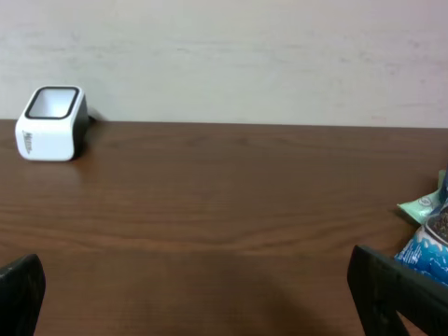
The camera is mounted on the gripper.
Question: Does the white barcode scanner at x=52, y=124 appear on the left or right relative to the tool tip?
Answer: Left.

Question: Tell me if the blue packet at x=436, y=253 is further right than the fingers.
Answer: Yes.

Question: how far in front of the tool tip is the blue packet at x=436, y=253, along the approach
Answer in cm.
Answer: 15.3 cm.

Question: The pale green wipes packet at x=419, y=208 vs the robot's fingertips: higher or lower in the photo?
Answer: Higher.

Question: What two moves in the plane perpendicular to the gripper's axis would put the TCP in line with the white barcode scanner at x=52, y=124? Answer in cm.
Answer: Left: 20.7 cm and down: 5.9 cm.

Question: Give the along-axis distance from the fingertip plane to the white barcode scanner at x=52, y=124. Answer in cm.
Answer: 36.3 cm.

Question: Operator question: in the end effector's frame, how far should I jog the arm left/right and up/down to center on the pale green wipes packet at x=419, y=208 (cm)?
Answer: Right: 26.6 cm and down: 11.8 cm.

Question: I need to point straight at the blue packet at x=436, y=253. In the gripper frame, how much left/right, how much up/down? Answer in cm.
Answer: Right: 23.2 cm and down: 12.1 cm.

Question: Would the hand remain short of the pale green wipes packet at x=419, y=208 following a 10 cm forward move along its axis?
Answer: Yes.

